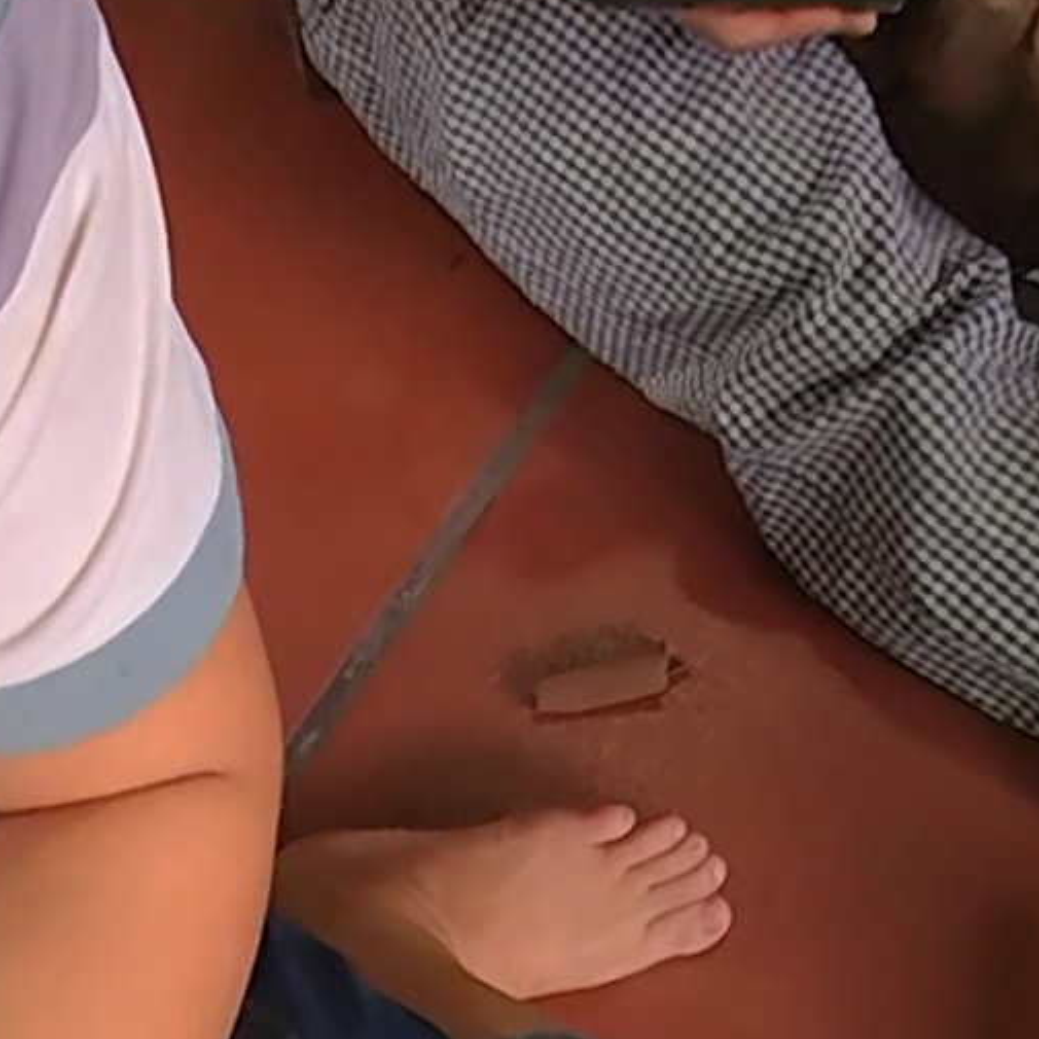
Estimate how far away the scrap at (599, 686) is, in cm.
61.1
